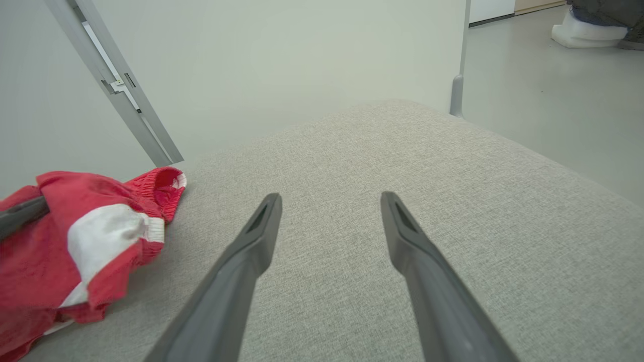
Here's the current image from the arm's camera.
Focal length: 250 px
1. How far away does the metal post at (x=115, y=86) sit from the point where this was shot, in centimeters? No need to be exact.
approximately 58 cm
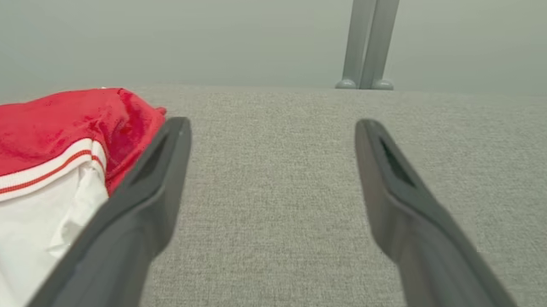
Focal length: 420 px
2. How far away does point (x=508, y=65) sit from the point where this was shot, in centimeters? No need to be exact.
approximately 75 cm
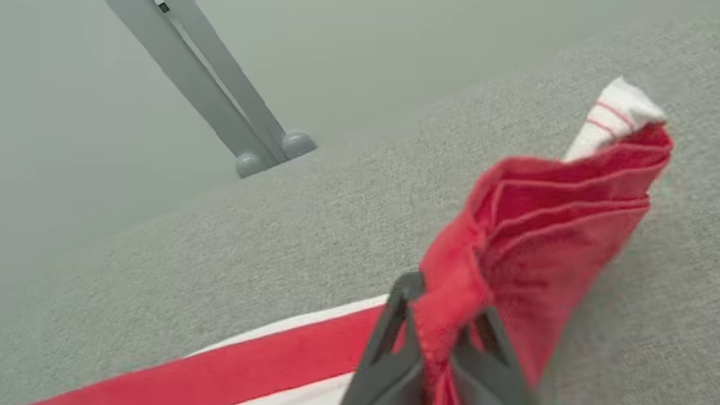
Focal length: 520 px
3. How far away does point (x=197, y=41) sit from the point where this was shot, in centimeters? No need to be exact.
approximately 61 cm
